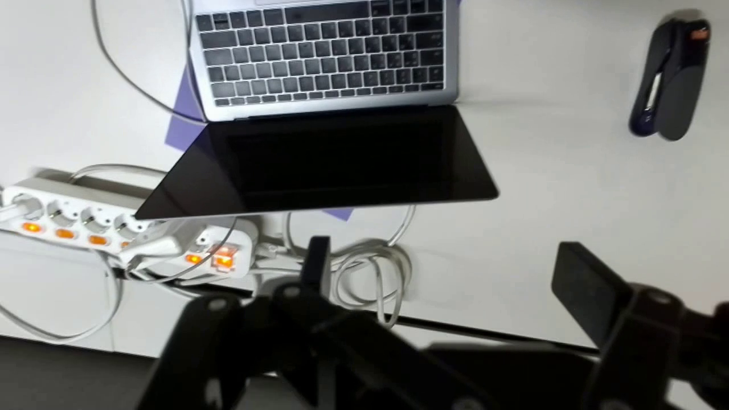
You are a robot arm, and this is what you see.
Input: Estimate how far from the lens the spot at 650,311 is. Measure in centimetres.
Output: The spot at 650,311 sits about 11.0cm away.
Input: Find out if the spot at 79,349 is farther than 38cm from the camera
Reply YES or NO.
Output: YES
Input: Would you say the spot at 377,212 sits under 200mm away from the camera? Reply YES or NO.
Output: NO
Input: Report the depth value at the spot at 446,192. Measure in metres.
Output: The spot at 446,192 sits about 0.341m away.
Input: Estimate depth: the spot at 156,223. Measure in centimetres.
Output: Roughly 53.9cm from the viewpoint.
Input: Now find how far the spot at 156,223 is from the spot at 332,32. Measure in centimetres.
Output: Approximately 32.6cm.
